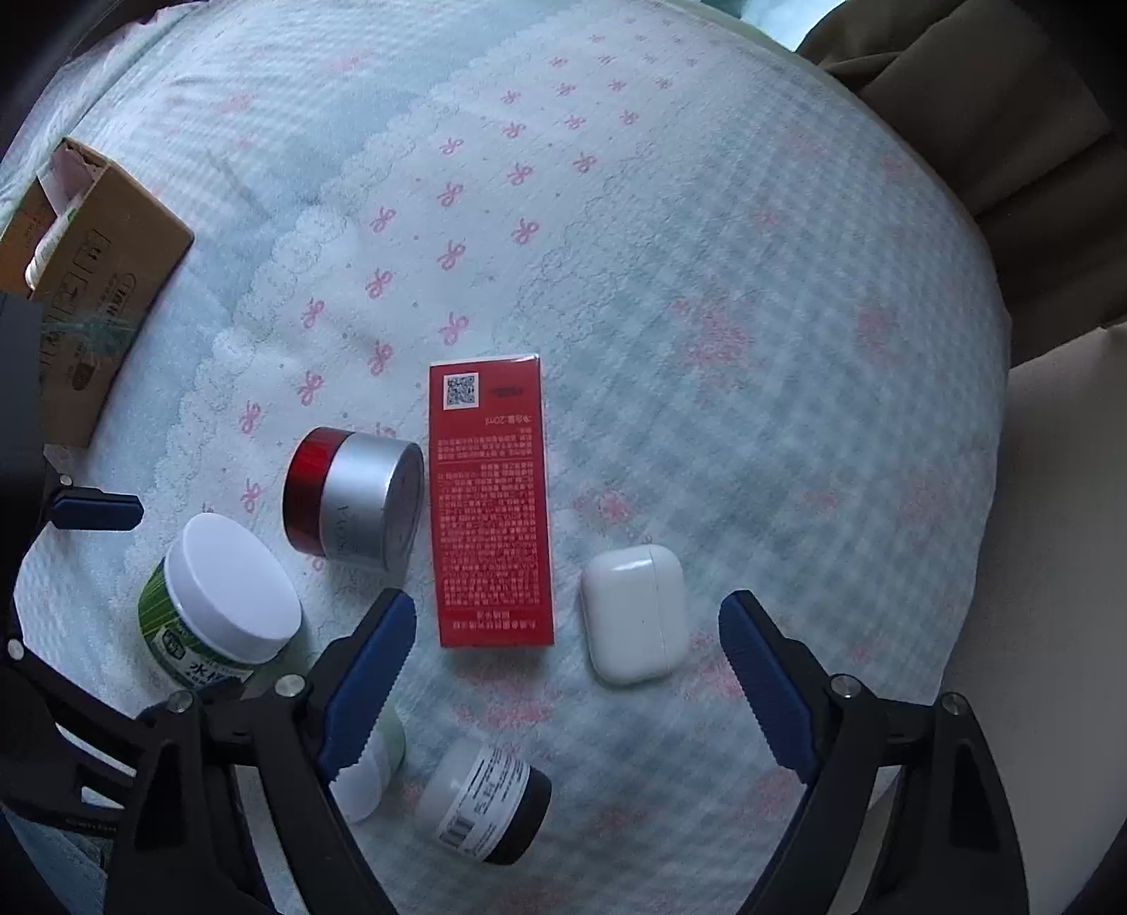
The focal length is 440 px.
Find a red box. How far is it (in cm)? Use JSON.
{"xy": [494, 507], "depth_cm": 15.0}
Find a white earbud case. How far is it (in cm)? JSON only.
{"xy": [634, 613], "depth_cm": 17.5}
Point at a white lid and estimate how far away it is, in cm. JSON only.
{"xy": [219, 606], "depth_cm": 11.7}
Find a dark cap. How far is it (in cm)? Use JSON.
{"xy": [524, 819], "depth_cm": 13.1}
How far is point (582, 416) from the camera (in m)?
0.192
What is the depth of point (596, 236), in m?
0.197
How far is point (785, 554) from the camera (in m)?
0.193
